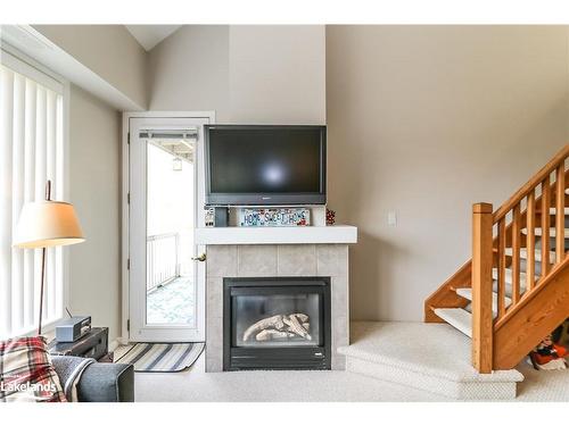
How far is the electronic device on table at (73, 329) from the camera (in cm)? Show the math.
Opposite edges: (55, 328), (91, 328)
True span ≈ 21.0 cm
Span in the image = 91 - 55 = 36 px
Focal length ≈ 330 px
Distance from the camera = focal length × true span / span in the image = 330 × 21.0 / 36 = 192.5 cm
